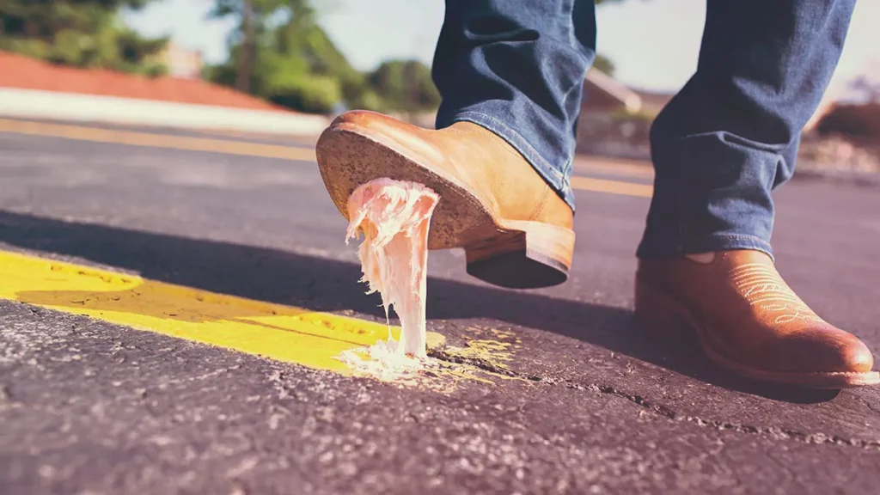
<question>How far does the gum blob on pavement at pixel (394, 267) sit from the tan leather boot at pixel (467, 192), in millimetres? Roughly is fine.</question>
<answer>About 89 millimetres apart.</answer>
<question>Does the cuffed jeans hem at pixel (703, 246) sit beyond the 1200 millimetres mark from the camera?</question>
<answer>No</answer>
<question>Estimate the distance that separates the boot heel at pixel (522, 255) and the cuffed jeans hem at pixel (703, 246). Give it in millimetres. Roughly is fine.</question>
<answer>They're about 195 millimetres apart.</answer>
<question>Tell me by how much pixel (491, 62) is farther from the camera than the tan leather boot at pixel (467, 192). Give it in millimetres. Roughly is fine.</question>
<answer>About 130 millimetres.</answer>
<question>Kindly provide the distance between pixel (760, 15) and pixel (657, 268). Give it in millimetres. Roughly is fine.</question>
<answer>I get 273 millimetres.</answer>
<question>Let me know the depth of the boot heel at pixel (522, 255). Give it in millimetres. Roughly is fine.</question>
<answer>It's 876 millimetres away.</answer>
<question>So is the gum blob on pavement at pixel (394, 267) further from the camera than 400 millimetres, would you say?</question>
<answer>Yes</answer>
